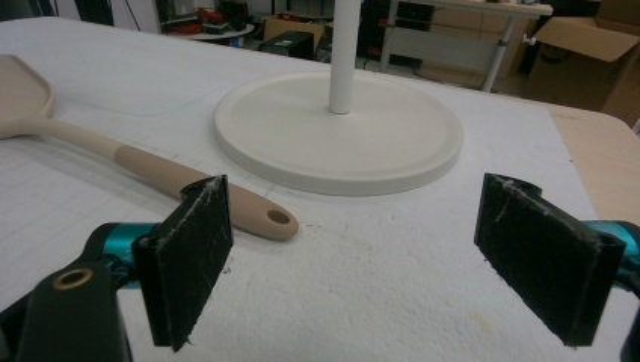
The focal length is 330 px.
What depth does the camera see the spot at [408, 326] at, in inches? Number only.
5.4
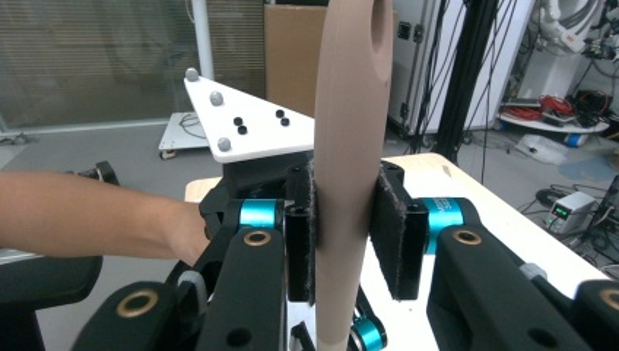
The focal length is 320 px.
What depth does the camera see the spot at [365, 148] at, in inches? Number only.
3.4
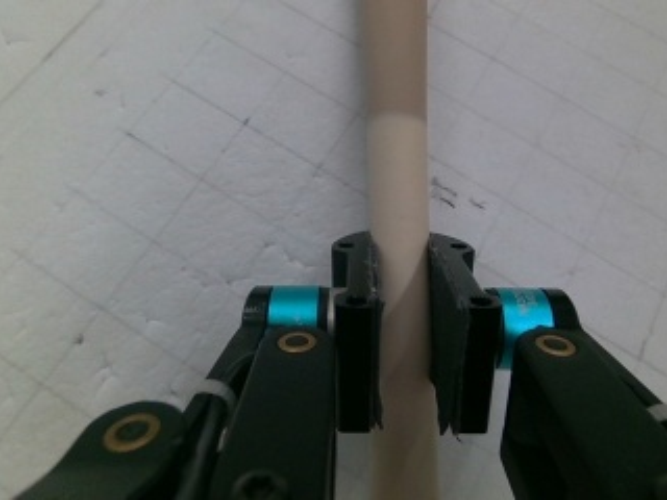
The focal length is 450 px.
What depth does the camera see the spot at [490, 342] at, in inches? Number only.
2.9
